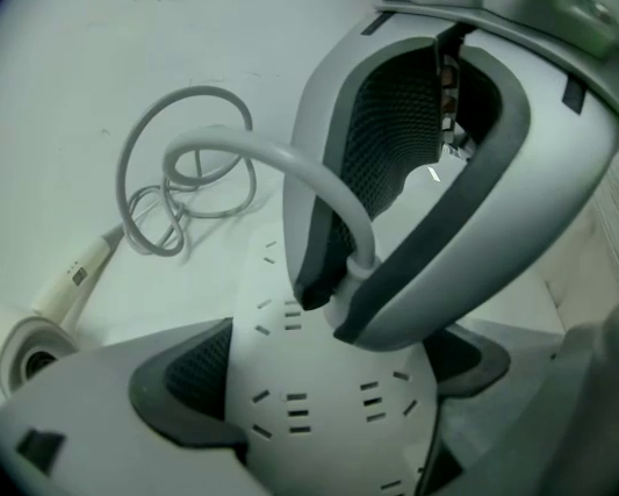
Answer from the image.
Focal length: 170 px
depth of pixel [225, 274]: 135 mm
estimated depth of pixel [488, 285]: 32 mm
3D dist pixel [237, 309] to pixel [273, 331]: 23 mm
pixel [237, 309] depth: 85 mm
